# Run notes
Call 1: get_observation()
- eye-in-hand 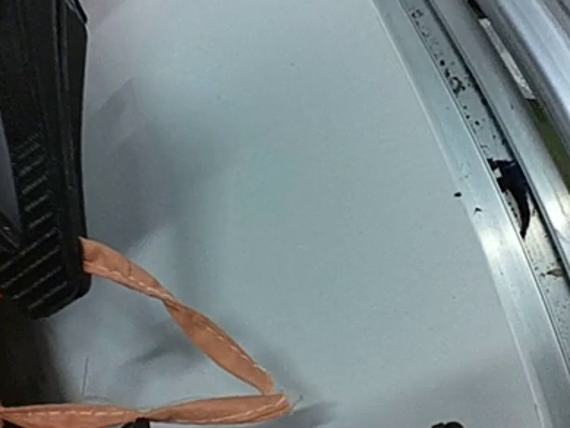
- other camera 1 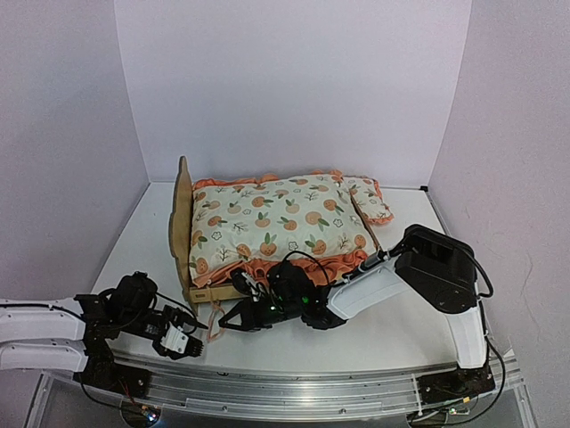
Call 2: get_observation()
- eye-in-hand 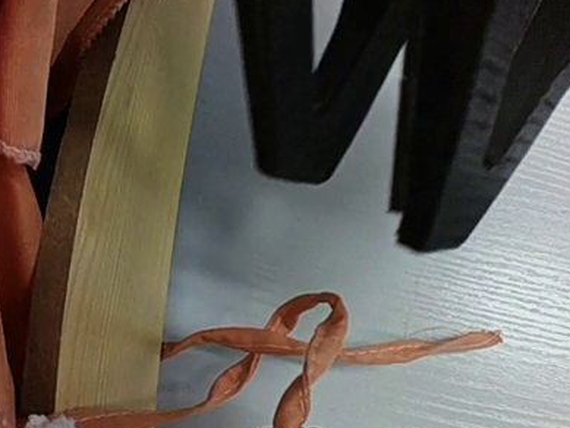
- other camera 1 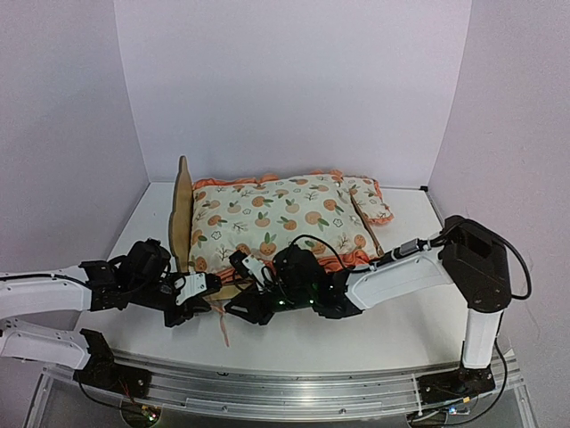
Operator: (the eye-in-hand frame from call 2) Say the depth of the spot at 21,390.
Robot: 8.7 centimeters
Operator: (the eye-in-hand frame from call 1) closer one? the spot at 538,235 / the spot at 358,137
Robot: The spot at 538,235
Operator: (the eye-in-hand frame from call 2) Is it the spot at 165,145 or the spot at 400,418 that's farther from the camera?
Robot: The spot at 400,418
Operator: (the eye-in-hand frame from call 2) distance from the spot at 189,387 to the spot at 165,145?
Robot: 10.1 centimeters
